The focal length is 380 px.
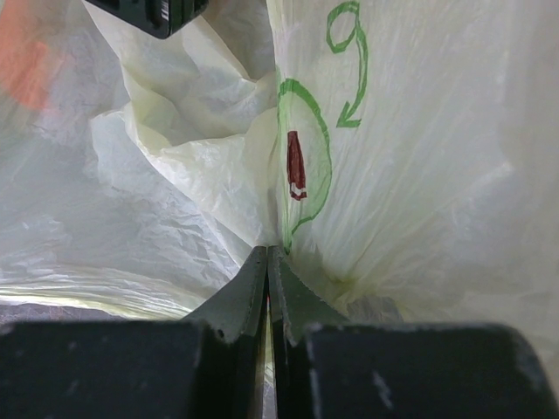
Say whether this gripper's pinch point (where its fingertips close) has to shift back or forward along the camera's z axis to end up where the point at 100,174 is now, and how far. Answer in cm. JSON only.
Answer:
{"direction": "forward", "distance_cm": 2.8}

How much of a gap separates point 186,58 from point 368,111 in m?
0.07

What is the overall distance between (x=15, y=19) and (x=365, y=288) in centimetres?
20.5

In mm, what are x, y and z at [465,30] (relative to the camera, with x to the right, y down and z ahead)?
(60, -58, 123)

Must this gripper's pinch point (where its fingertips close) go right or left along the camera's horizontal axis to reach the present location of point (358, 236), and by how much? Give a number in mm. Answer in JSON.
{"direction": "right", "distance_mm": 32}

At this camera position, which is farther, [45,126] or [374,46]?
[45,126]

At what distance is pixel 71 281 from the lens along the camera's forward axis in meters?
0.18

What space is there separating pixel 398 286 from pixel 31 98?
193mm

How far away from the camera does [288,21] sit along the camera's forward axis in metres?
0.14

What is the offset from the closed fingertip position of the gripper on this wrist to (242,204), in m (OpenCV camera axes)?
(-0.010, -0.020, -0.007)

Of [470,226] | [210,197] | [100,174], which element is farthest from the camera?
[100,174]

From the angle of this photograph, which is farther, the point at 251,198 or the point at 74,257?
the point at 74,257

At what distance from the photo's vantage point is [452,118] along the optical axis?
4.94 inches

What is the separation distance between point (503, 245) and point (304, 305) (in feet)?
0.25

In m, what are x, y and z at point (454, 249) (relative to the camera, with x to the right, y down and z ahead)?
(0.058, 0.013, 0.126)

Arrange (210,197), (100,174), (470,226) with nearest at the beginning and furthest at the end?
1. (470,226)
2. (210,197)
3. (100,174)

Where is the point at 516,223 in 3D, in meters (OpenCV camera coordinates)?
(0.075, 0.005, 0.121)

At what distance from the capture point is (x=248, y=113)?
0.14 m

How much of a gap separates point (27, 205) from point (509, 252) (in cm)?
21.8

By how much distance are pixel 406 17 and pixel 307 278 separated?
9.7 cm

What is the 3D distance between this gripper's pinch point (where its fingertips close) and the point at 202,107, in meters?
0.06

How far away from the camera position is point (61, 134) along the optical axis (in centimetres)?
18.3

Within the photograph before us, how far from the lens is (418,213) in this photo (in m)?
0.13

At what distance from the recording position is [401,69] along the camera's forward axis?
0.428 feet

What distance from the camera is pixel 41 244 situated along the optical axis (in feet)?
0.62

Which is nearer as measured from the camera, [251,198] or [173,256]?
[251,198]

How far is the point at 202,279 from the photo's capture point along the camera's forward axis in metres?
0.16
